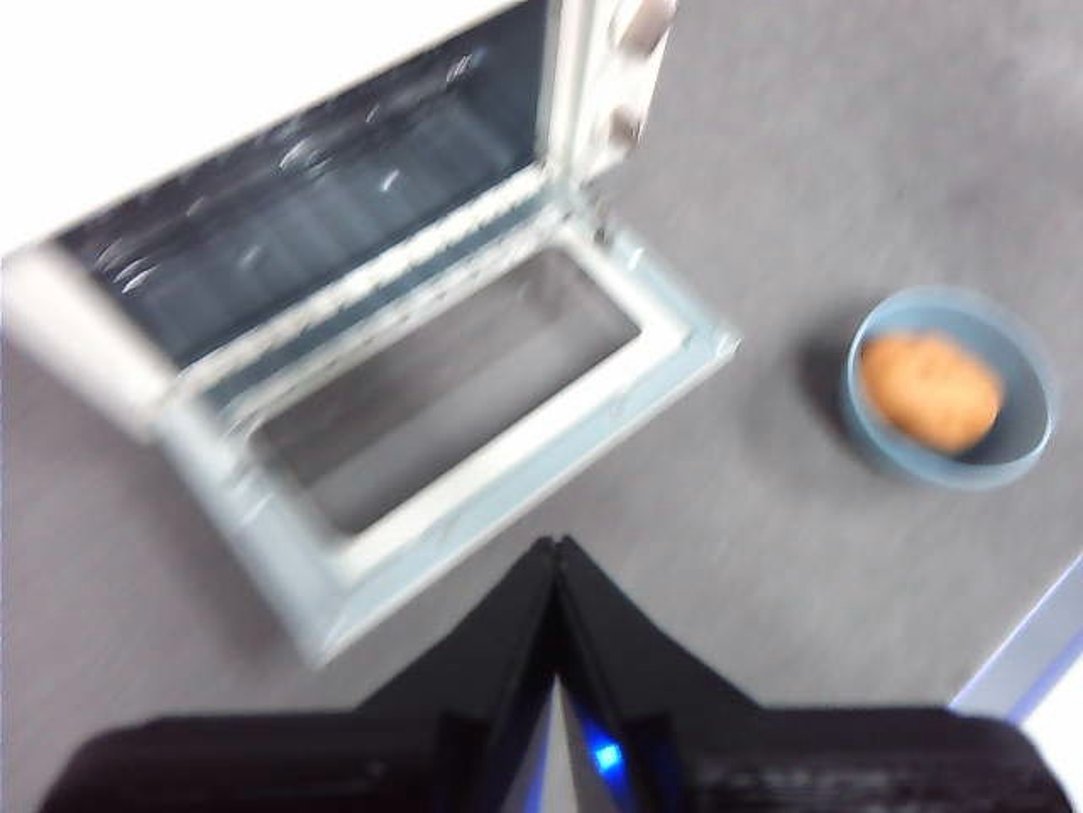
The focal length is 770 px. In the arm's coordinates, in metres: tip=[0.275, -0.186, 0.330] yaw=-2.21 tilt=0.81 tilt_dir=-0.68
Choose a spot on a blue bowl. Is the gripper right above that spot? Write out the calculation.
Blue bowl: pixel (950, 312)
Where the gripper would land: (530, 726)
Gap right in the picture ≈ 0.254 m
Gap up in the picture ≈ 0.232 m
Picture right, in the arm's axes = (cos(yaw), sin(yaw)) = (cos(-2.21), sin(-2.21)) = (-0.597, -0.803)
Picture up, in the arm's axes = (-sin(yaw), cos(yaw)) = (0.803, -0.597)
Move = gap right × picture right + gap up × picture up = 0.254 × (-0.597, -0.803) + 0.232 × (0.803, -0.597) = (0.035, -0.342) m
Goal = tip + move = (0.275, -0.186) + (0.035, -0.342) = (0.310, -0.528) m
Distance to move = √(0.035² + (-0.342)²) = 0.344 m
Lined up (within 0.02 m)? 0.344 ≥ 0.02, so no
